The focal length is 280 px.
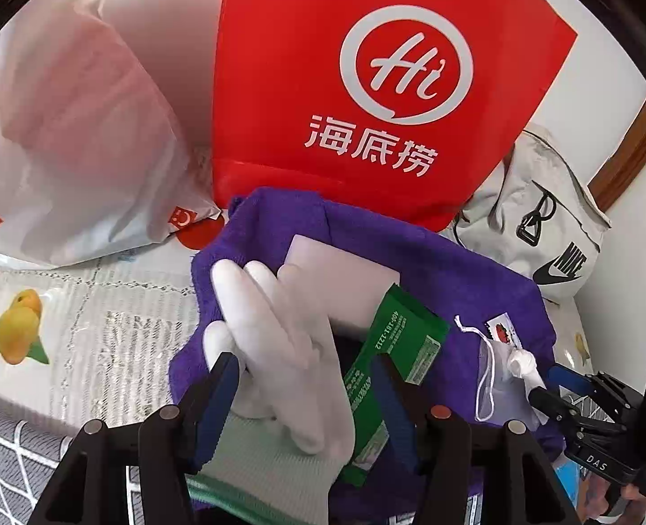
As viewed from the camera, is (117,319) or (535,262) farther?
(535,262)

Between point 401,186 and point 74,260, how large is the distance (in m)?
0.256

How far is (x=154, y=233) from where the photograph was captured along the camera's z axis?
0.176m

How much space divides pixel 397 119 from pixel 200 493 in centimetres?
23.2

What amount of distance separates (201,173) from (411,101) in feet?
0.585

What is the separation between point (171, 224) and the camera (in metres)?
0.192

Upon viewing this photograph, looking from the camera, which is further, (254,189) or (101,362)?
(254,189)

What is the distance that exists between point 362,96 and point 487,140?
104 millimetres

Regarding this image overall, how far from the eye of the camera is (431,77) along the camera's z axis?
13.4cm

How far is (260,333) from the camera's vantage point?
122 mm

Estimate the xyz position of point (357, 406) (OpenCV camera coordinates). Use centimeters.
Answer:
(2.2, 8.5, 14.7)

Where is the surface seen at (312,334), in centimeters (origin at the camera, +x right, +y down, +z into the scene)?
(-0.5, 3.8, 14.2)

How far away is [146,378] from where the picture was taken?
135mm

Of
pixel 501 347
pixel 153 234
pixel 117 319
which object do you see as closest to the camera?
pixel 117 319

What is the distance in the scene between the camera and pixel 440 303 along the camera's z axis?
0.769 ft

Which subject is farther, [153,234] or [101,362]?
[153,234]

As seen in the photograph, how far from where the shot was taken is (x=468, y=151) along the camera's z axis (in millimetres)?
181

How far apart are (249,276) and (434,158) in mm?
159

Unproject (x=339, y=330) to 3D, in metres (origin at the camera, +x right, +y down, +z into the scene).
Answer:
(0.010, 0.041, 0.163)

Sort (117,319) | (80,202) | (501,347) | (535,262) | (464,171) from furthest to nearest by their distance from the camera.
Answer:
(535,262)
(501,347)
(464,171)
(117,319)
(80,202)

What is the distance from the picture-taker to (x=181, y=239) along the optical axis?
197 mm

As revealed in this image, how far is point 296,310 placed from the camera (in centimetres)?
14.0

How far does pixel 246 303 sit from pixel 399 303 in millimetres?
97
